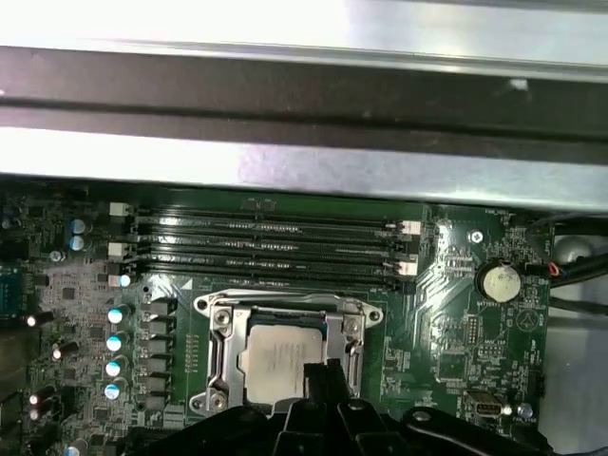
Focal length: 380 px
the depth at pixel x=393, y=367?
0.207 m.
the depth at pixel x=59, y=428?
0.208 m.
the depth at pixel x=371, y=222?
0.201 m.
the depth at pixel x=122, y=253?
0.188 m.
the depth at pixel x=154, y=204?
0.202 m.
